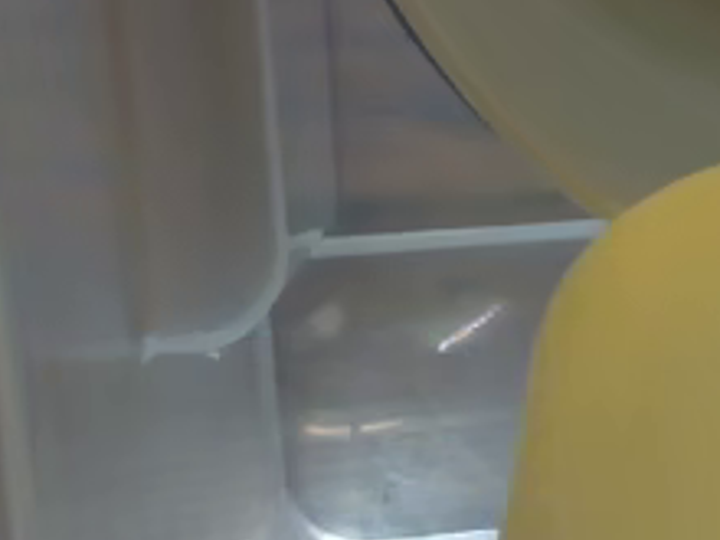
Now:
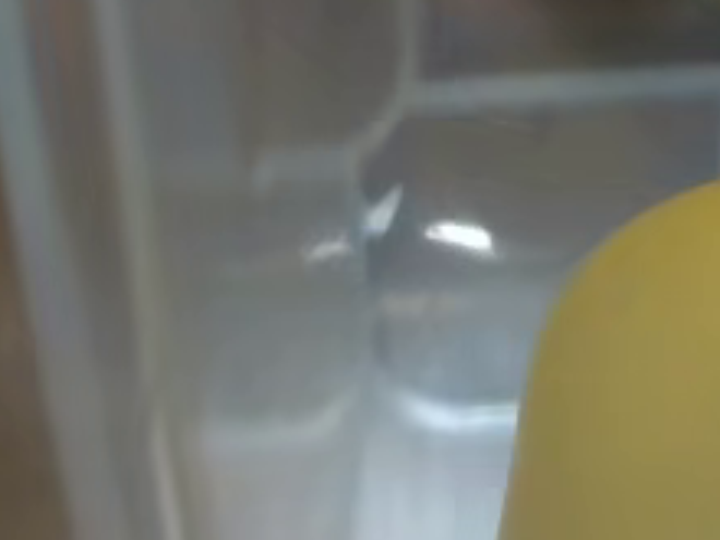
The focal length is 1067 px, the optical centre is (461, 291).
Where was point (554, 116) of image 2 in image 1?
[446, 276]
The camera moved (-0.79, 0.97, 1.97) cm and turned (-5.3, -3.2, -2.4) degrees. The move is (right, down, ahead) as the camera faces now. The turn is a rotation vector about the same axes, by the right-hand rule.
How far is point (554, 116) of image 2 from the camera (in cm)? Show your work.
Match in image 1: (446, 276)
Lens distortion: small
Corrected for the turn = (446, 276) rotated by (5.3, 3.2, 2.4) degrees = (508, 177)
Shift in y = 177 - 116 = 61 px
Pixels from centre = 177 - 291 = -114 px
Depth = (focal length * move down - pixels from centre * move ahead) / shift = (1067 * 0.97 - (-114) * 1.97) / 61 = (1034.99 - (-224.58)) / 61 = 1259.57 / 61 = 20.6 cm
